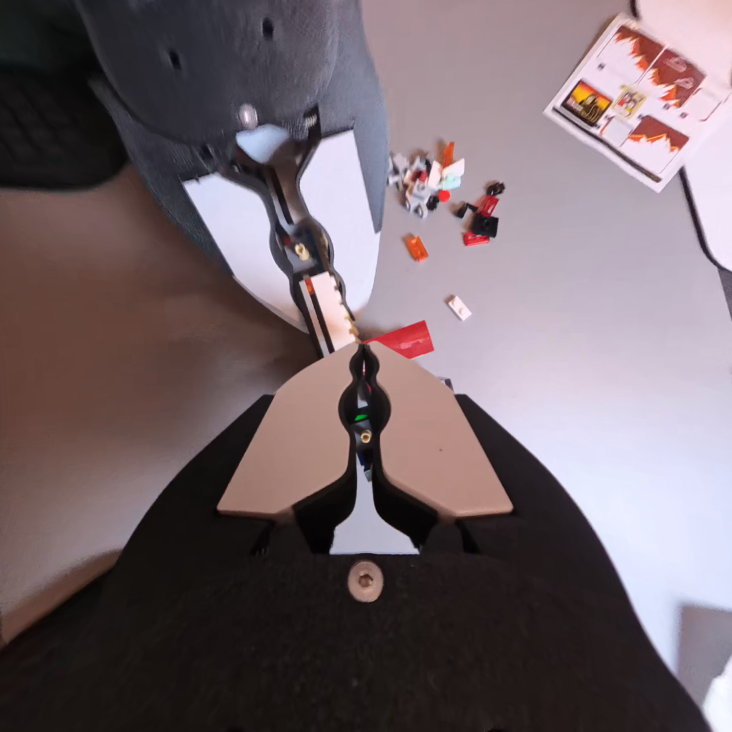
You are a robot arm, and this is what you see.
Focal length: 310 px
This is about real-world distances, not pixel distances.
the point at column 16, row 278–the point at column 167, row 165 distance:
23 cm.
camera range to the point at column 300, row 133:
11 cm.
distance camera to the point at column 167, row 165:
11 cm.
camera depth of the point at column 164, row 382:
23 cm.
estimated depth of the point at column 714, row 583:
21 cm.
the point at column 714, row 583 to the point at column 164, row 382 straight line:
41 cm.
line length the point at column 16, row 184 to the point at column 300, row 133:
27 cm.
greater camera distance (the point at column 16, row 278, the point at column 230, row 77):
The point at column 16, row 278.
